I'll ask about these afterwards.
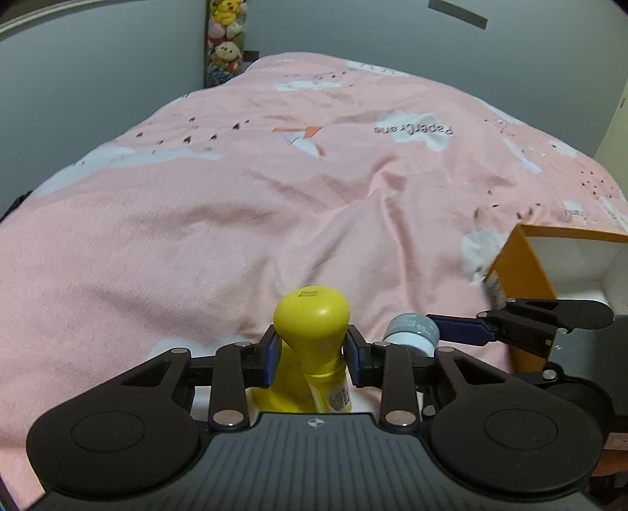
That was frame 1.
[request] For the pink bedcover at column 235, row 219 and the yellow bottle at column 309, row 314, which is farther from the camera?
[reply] the pink bedcover
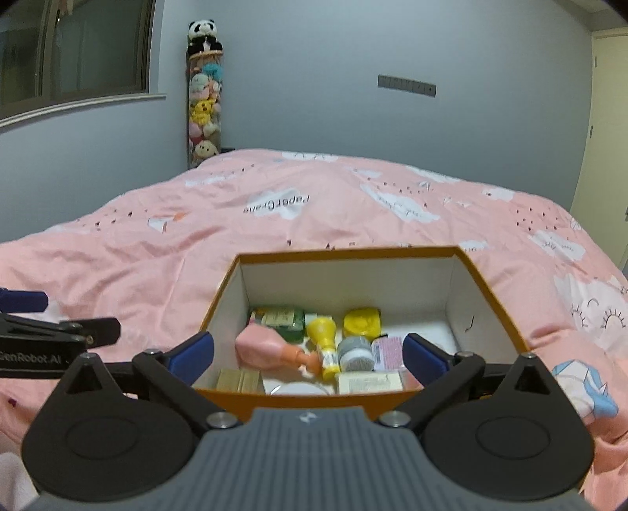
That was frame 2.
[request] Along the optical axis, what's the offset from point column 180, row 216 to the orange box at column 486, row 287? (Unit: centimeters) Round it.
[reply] -35 cm
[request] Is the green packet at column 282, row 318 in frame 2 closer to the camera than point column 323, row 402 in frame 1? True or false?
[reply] false
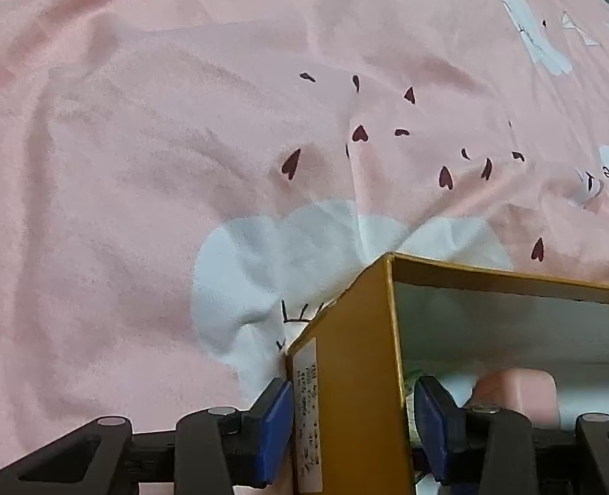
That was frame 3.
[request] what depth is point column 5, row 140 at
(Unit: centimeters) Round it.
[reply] 20 cm
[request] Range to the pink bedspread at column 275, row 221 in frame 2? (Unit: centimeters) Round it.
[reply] 67 cm
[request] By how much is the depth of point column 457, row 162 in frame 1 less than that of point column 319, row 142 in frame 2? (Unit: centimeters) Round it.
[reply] 155 cm
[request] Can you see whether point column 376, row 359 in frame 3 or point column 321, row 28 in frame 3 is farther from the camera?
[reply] point column 321, row 28 in frame 3
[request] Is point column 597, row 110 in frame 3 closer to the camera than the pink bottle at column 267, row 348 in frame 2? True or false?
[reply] false
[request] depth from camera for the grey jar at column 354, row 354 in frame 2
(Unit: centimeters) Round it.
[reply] 31 cm
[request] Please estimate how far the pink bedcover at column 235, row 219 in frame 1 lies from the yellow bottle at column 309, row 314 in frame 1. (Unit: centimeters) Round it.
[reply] 13 cm
